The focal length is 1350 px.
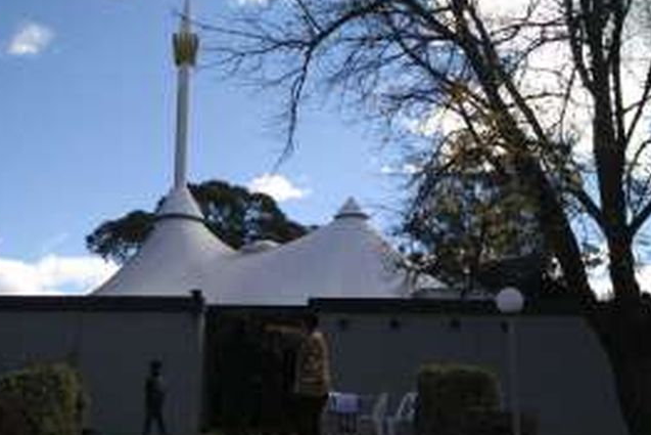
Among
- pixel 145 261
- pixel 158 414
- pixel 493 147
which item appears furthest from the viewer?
pixel 145 261

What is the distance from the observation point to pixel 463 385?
18787mm

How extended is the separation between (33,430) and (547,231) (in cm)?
797

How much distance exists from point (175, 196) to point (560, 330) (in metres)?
19.3

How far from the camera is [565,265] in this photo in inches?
702

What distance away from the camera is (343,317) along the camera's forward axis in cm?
2959

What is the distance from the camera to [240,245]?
6891cm

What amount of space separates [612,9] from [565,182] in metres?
2.35

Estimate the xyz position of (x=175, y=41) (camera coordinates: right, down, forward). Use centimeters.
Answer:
(-604, -707, 5432)

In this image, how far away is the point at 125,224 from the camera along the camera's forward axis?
70948mm

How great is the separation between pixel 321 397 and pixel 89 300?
16.1 metres

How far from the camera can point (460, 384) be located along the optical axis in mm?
18802

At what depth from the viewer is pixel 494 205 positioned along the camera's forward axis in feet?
56.4

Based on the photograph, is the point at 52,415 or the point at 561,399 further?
the point at 561,399

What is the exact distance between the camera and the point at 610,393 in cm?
2944

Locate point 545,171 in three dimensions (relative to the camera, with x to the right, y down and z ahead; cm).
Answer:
(273, -57, 1680)

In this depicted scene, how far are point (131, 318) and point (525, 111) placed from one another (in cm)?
1494

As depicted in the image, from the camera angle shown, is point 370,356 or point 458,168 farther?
point 370,356

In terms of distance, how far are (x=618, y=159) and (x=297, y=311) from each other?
17.8 m

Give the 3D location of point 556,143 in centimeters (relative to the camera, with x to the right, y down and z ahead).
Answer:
(288, -92, 1685)

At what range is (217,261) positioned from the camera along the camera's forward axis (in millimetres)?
41817

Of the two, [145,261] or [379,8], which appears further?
[145,261]

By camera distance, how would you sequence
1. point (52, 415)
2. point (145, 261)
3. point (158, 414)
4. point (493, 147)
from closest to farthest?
point (493, 147)
point (52, 415)
point (158, 414)
point (145, 261)
